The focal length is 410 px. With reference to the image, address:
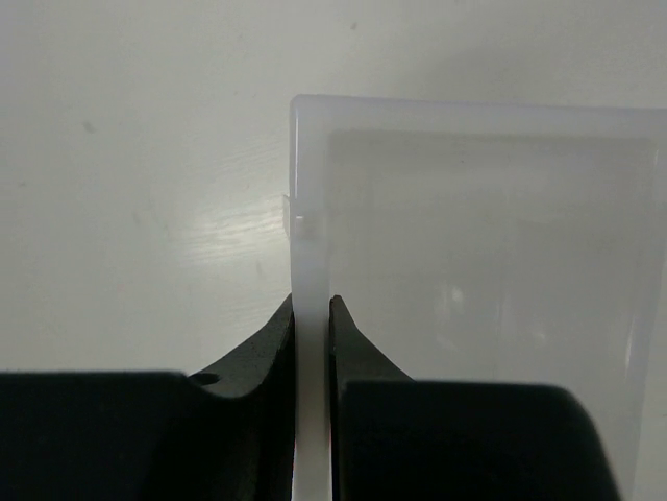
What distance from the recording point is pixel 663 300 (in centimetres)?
30.7

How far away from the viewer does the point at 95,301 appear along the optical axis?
0.36 m

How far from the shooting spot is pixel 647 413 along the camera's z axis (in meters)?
0.32

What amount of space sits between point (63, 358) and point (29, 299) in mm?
62

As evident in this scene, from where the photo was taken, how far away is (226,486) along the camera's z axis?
0.05m

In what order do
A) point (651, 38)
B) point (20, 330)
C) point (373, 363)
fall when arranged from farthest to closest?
1. point (20, 330)
2. point (651, 38)
3. point (373, 363)

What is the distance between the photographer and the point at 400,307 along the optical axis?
30.9cm

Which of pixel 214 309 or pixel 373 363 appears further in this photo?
pixel 214 309

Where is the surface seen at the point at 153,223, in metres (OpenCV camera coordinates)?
(-0.153, -0.025, 0.349)

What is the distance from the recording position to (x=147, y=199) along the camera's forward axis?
348mm

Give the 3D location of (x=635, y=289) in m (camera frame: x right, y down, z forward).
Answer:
(0.234, 0.028, 0.311)

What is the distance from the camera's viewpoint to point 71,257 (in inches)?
14.16

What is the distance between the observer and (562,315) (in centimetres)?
31.2

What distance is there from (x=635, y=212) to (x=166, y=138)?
375mm

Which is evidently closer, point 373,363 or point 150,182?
point 373,363

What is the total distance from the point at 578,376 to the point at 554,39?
25.9cm

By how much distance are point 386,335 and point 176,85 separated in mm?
265
